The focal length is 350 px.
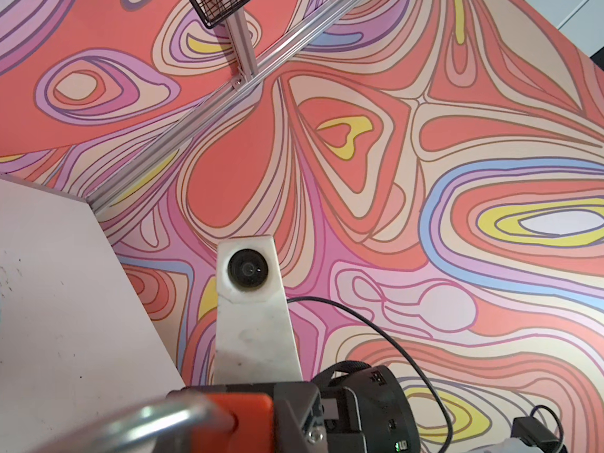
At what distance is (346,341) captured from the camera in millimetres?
713

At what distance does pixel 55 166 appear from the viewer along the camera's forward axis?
1.900 feet

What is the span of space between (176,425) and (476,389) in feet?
2.427

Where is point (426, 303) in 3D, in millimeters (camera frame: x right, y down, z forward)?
(217, 131, 716)

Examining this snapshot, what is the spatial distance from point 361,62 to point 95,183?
61.9 cm

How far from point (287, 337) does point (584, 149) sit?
0.751 m

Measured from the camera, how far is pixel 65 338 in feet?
1.365

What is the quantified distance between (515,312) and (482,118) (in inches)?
13.15

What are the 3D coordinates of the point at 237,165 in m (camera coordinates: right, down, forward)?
(-0.145, -0.125, 0.761)

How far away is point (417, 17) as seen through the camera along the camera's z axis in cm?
78.8

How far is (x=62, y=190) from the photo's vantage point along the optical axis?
63.9 centimetres

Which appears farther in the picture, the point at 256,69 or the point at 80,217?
the point at 256,69

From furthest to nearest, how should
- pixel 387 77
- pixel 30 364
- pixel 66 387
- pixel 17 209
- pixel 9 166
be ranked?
pixel 387 77, pixel 9 166, pixel 17 209, pixel 66 387, pixel 30 364

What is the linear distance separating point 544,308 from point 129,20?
81.0 centimetres

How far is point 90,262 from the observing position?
0.571 m

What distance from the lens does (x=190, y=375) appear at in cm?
71.6

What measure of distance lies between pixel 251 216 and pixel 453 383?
1.526ft

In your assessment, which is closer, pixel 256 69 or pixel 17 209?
pixel 17 209

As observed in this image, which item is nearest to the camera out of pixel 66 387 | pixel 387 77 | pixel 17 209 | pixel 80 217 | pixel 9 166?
pixel 66 387

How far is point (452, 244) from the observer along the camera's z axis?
725 millimetres

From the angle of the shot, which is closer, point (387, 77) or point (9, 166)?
point (9, 166)

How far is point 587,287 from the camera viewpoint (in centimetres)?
71.4

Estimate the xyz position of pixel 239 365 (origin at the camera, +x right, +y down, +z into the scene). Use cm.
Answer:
(-3.5, 7.1, 19.1)
